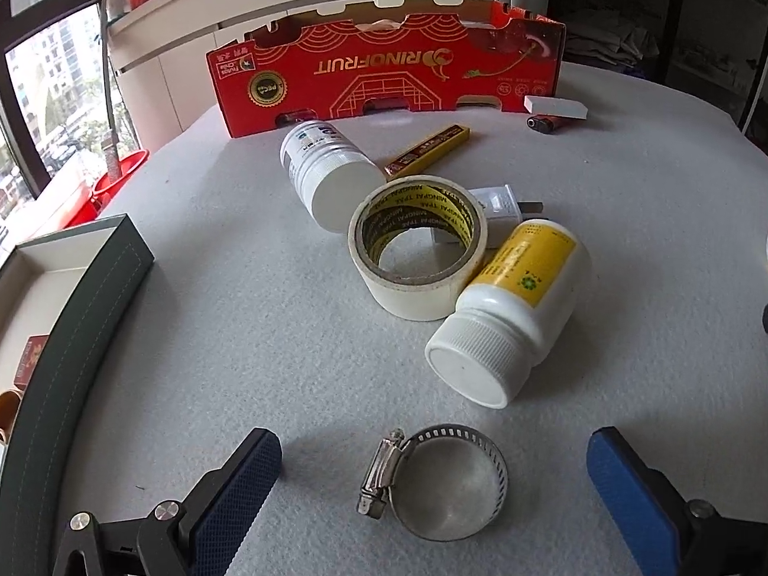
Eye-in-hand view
Q1. Tell me the distance from the camera to the round steel hose clamp. Roughly is fine.
A1. 4 inches from the camera.

Q2. Any idea how far the yellow-labelled white bottle at (510,310) is from the round steel hose clamp at (438,481)? Roughly is fine.
A2. It comes to 2 inches.

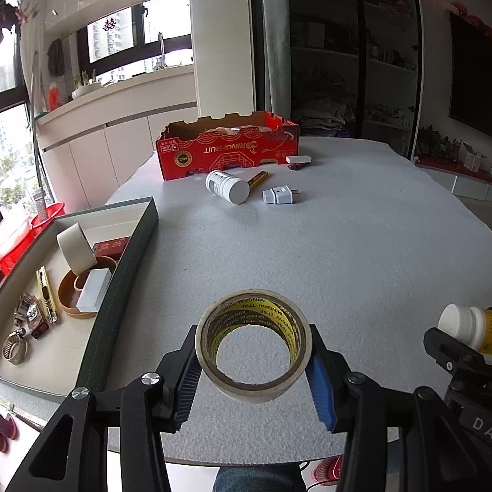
Q3. Tell me the distance from the camera to the grey tray. Roughly is fine.
A3. 9 inches from the camera.

Q4. Any idea how far the white bottle at (227,186) is from the white block at (93,290)? Roughly is fine.
A4. It comes to 9 inches.

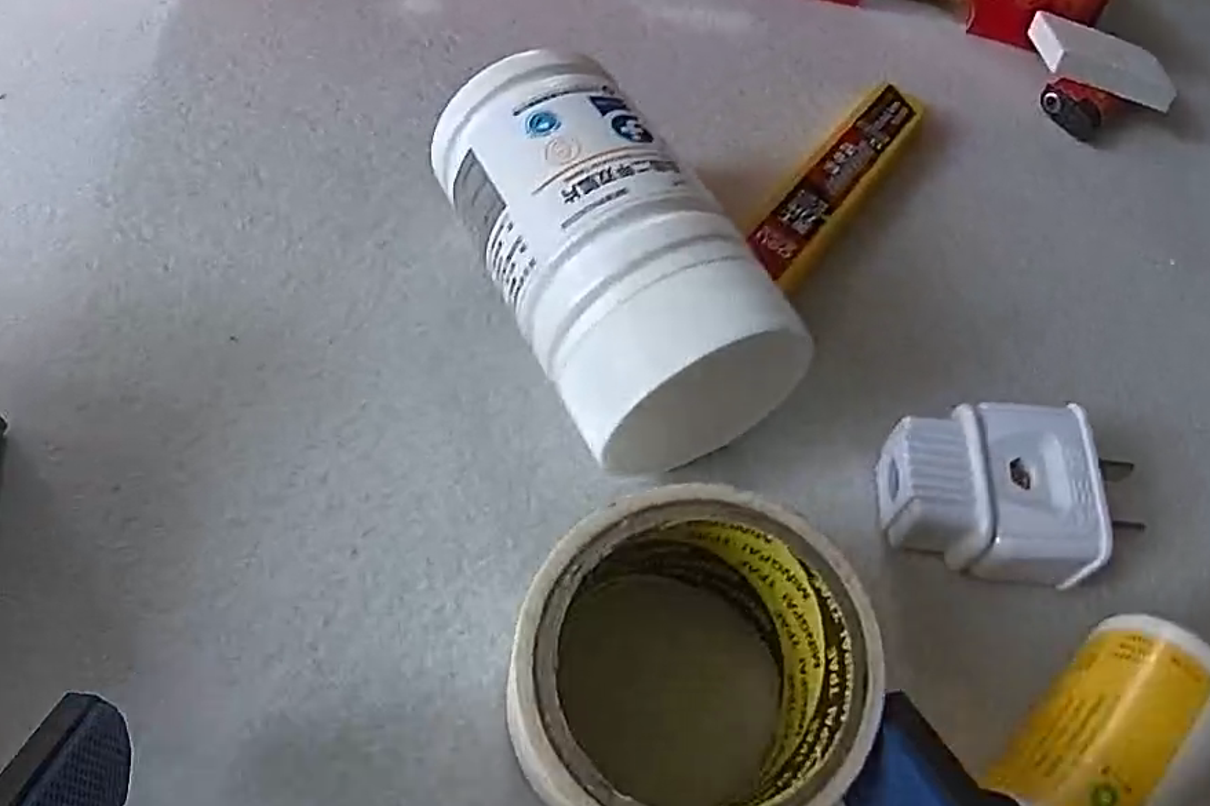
Q5. Tell me the distance from the camera to the large white bottle at (615,252). Roughly is fine.
A5. 5 inches from the camera.

Q6. Any idea how far the cream tape roll at (698,673) is from the yellow blade pack at (842,183)? Roughly is fine.
A6. It comes to 4 inches.

